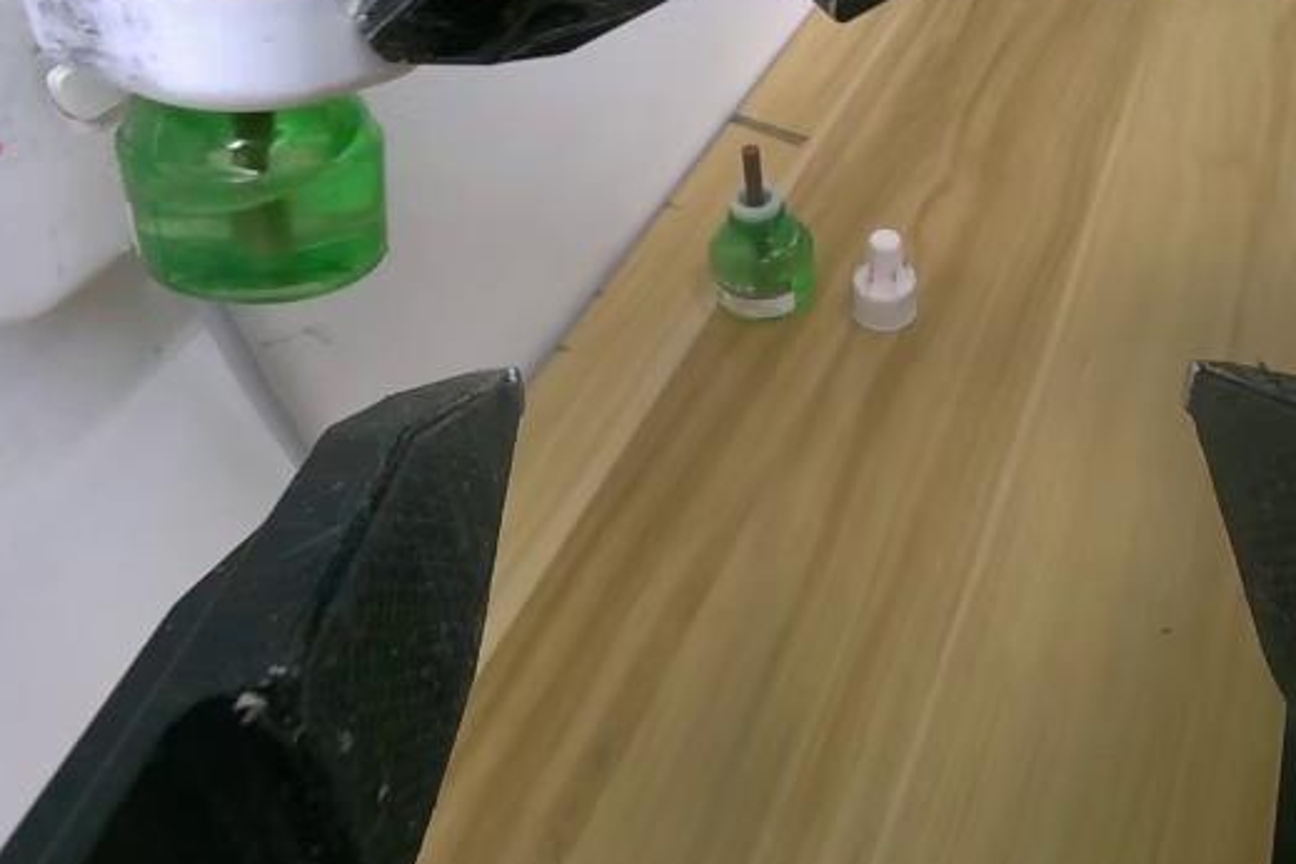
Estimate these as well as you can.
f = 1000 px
true width of the small white cap seen at (882, 280):
1.0 in
further back: the green liquid bottle seen at (255, 201) or the small white cap seen at (882, 280):
the small white cap
physical length of the small white cap seen at (882, 280):
1.7 in
dist the green liquid bottle seen at (255, 201) to the small white cap seen at (882, 280):
11.1 in
